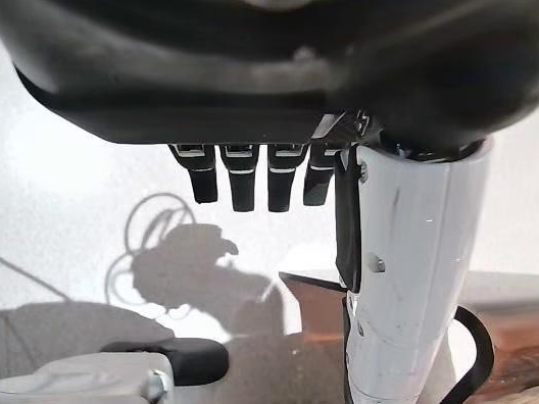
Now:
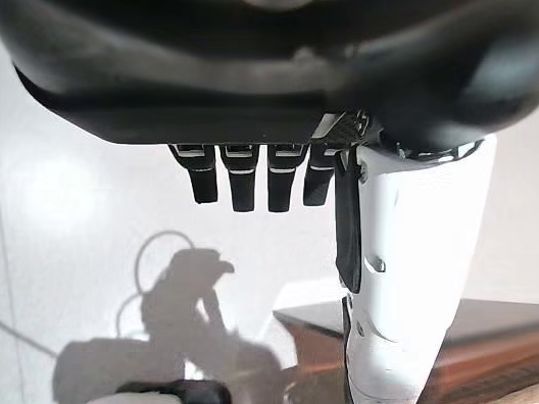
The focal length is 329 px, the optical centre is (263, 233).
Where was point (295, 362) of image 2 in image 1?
[299, 328]
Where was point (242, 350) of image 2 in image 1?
[241, 313]
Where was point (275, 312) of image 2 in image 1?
[280, 274]
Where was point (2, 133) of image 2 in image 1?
out of view
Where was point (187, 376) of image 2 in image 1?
[179, 335]
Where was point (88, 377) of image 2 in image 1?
[69, 327]
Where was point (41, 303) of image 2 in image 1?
[20, 241]
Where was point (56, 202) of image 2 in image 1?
[43, 131]
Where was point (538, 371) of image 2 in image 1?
out of view
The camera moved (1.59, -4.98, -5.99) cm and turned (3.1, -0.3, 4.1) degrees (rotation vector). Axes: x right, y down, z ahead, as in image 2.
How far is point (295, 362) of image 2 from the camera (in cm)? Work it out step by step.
Match in image 1: (299, 328)
Lens distortion: small
With the camera's turn undone = (299, 328) rotated by (-3.1, 0.3, -4.1) degrees = (309, 345)
Disparity in y = 345 − 362 = -17 px
Pixels from centre = 345 − 233 = 112 px
Depth = (focal length × move down − pixels from centre × move ahead) ÷ disparity = (329 × (-4.98) − 112 × (-5.99)) ÷ (-17) = (-1638.42 − (-670.88)) ÷ (-17) = -967.54 ÷ (-17) = 56.9 cm
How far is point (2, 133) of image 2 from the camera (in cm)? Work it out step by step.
Match in image 1: out of view, so can't triangulate
Depth ≈ 57.7 cm
